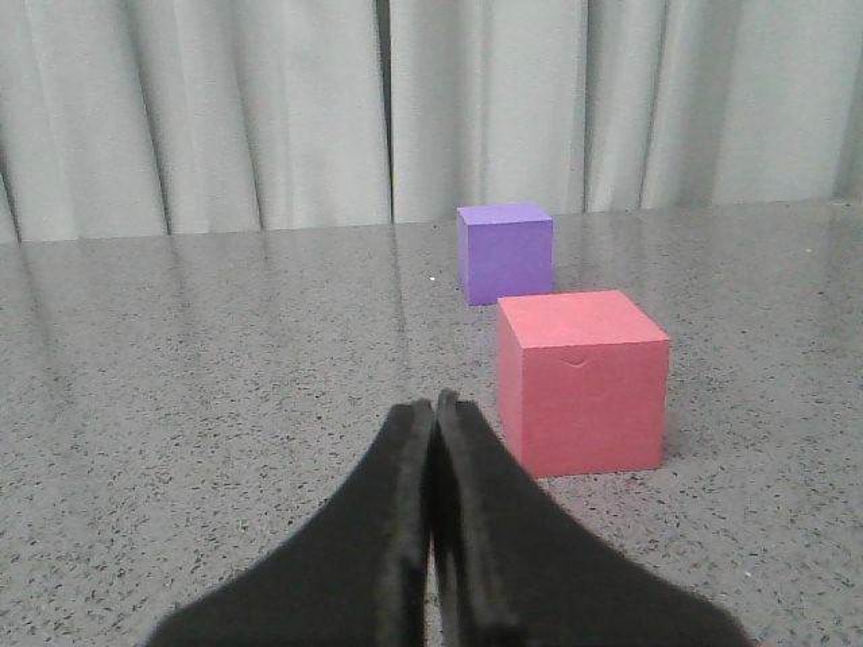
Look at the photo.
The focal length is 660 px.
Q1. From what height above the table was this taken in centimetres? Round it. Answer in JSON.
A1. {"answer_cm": 17}

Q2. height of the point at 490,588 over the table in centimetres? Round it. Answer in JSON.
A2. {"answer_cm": 12}

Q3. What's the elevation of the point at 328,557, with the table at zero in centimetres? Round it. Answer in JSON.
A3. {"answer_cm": 12}

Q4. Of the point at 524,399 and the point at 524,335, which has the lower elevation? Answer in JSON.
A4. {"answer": "point at 524,399"}

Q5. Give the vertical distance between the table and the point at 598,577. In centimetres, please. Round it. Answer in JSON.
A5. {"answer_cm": 12}

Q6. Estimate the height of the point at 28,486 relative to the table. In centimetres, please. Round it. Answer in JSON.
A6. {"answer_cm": 0}

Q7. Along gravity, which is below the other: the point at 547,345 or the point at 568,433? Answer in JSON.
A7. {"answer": "point at 568,433"}

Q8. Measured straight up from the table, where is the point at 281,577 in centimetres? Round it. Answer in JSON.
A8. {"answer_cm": 12}

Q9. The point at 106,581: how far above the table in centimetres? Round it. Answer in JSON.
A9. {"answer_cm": 0}

